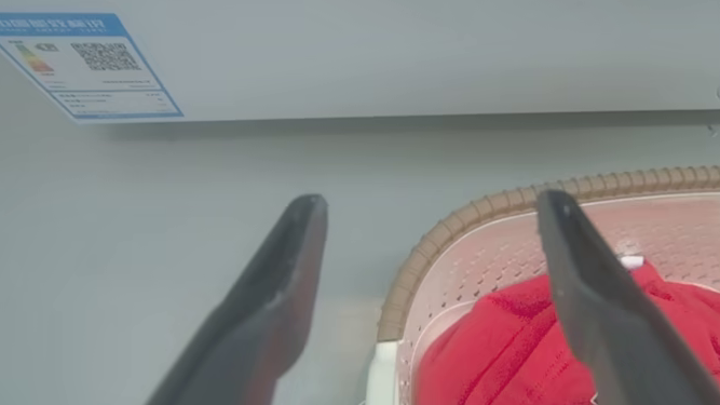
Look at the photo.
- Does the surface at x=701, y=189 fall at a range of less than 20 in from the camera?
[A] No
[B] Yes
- B
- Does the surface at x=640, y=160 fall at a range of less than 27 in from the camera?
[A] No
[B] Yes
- B
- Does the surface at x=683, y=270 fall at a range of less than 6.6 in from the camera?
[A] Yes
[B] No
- B
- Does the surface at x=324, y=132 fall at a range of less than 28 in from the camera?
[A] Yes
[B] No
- A
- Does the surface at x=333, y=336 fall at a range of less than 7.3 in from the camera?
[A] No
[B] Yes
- A
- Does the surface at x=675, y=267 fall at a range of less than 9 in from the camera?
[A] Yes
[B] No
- B
